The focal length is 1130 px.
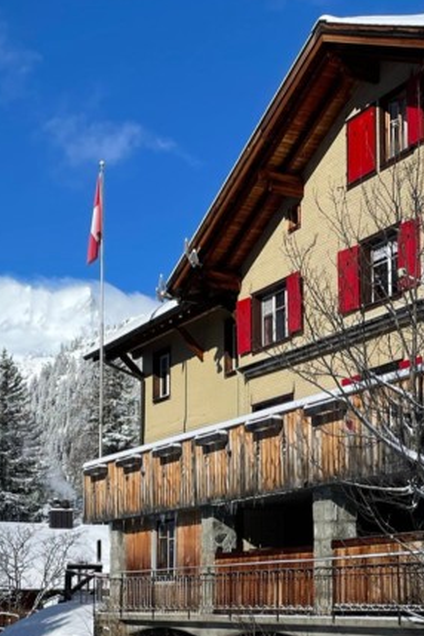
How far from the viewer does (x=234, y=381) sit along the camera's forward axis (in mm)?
28822

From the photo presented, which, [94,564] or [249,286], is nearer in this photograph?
[249,286]

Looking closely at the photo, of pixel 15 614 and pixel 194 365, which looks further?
pixel 15 614

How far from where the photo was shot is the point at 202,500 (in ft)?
75.3

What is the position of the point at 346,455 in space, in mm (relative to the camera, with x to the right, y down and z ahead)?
(2117, 2170, 17700)

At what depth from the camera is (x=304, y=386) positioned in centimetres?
2502

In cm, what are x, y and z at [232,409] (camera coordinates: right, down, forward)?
(51, 234, 2881)

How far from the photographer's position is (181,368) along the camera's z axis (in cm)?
3215

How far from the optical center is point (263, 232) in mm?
27813

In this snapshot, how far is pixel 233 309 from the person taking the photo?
2935cm

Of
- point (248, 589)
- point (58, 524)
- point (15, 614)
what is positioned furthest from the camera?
point (58, 524)

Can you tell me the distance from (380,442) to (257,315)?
11.5 meters

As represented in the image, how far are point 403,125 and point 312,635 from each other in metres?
10.6

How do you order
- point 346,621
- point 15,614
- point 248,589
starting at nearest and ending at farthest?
point 346,621, point 248,589, point 15,614

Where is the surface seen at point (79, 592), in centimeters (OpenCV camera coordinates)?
(-471, 969, 3974)

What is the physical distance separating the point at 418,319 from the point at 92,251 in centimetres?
2546

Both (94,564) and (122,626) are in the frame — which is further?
(94,564)

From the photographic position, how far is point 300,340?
25139mm

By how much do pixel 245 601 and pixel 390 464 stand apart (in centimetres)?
592

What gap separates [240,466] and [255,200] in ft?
26.8

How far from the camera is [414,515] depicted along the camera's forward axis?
1999 cm

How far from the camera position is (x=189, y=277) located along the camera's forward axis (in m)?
29.5

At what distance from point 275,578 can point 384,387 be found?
6200mm
